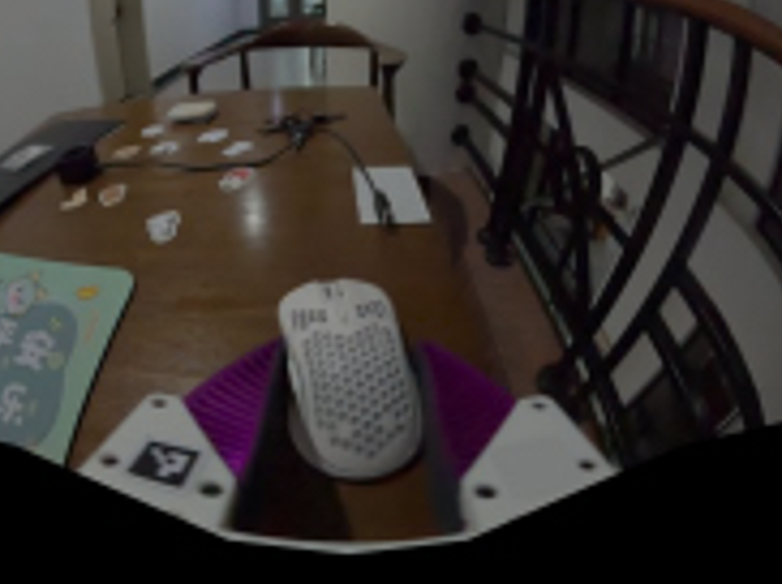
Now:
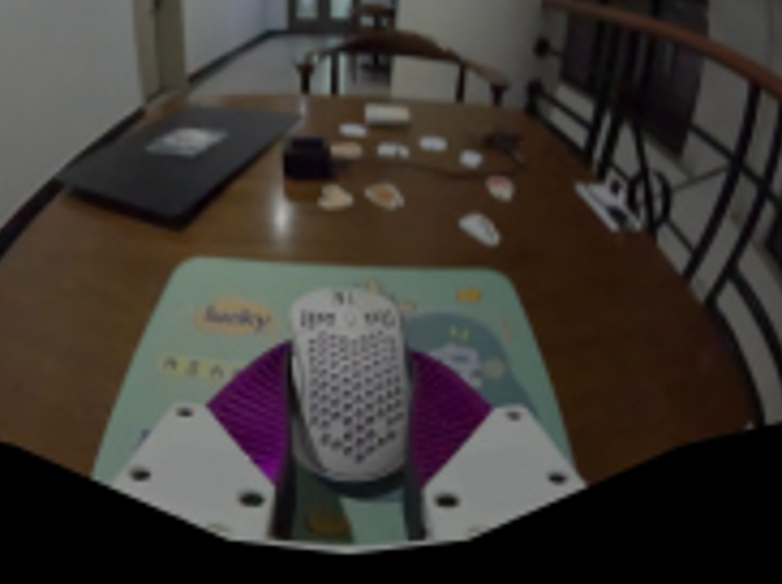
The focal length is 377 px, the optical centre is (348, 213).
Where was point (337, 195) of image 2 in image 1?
[79, 196]
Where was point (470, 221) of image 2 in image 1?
[162, 216]
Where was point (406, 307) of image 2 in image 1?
[41, 294]
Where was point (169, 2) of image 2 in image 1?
[130, 10]
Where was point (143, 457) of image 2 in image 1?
on the gripper
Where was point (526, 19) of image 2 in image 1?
out of view
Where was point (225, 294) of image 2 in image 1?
out of view
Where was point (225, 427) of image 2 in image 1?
on the gripper
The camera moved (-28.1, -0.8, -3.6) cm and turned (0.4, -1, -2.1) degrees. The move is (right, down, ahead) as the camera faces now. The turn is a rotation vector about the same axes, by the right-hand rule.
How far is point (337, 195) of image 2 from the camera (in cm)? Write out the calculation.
Match in image 1: (79, 196)
Lens distortion: too large to triangulate
Depth ≈ 38.0 cm
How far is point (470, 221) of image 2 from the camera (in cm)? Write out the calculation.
Match in image 1: (162, 216)
Lens distortion: too large to triangulate
Depth ≈ 35.1 cm
